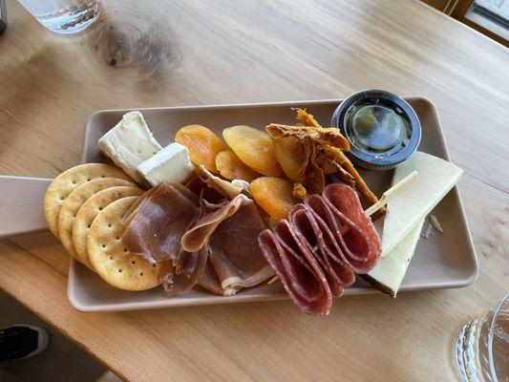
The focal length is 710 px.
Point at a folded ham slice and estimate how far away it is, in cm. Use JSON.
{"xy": [199, 235], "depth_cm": 45.6}
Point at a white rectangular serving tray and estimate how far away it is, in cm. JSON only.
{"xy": [165, 123], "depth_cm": 52.0}
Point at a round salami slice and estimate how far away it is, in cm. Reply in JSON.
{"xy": [296, 270], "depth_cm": 44.7}
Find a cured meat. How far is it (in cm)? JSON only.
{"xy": [322, 247], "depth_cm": 43.9}
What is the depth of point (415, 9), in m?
0.586
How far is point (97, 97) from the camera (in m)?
0.543
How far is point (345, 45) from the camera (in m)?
0.573
